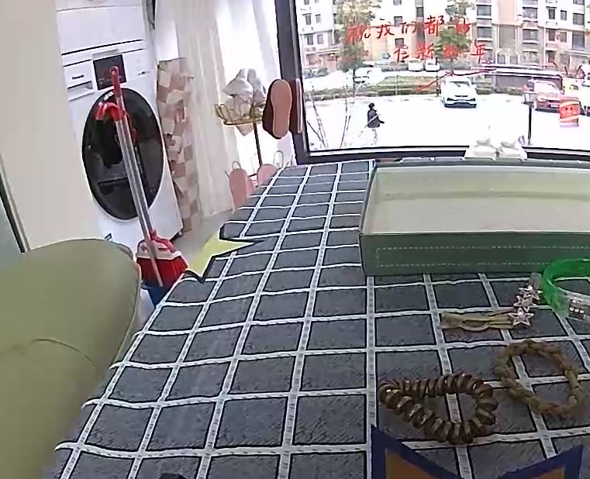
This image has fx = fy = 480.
Operator: what depth is the surface at (294, 1) at
In meters, please. Round it.
Robot: Approximately 2.09 m.
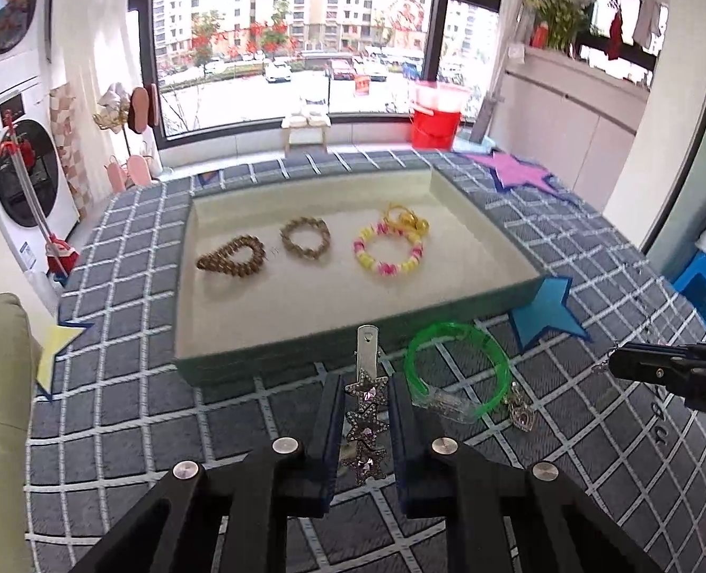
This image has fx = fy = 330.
Operator: what depth is the surface at (482, 37) at
In meters, please. Round it.
Robot: Approximately 1.64 m.
